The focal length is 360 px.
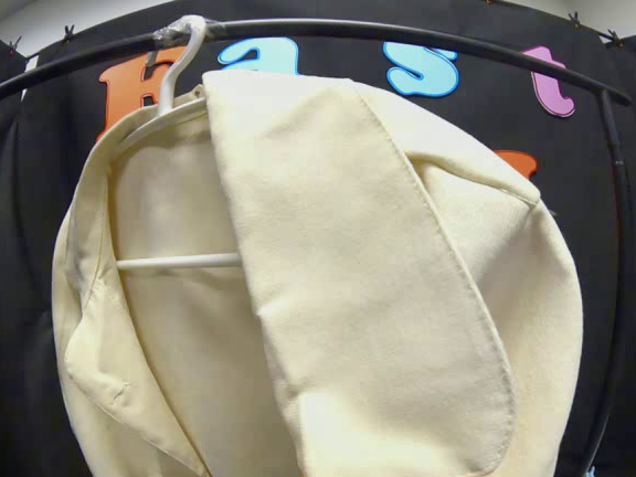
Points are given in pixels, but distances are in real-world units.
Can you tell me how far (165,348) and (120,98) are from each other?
2.964 feet

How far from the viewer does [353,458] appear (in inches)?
3.34

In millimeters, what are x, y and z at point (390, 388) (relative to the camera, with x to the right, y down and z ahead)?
(21, 50, 94)

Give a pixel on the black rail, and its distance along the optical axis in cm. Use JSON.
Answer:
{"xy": [409, 33], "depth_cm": 22.9}

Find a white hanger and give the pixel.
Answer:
[167,110]

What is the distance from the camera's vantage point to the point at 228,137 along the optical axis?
13.1 cm

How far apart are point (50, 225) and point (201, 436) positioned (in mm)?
949

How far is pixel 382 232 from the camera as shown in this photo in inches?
4.35

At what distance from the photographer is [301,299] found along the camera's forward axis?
109mm

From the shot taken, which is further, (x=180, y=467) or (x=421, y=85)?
(x=421, y=85)

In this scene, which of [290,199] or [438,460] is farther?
[290,199]

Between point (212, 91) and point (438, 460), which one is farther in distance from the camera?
point (212, 91)

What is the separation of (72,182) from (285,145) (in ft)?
3.285

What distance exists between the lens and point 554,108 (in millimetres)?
774

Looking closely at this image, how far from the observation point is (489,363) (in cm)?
8.2

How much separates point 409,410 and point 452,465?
25 millimetres

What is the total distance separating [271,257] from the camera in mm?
115

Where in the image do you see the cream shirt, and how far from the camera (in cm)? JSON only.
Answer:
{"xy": [342, 293], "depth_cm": 10.8}

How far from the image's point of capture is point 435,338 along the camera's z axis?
0.093 m

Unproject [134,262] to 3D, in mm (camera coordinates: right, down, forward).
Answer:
(-118, 13, 202)
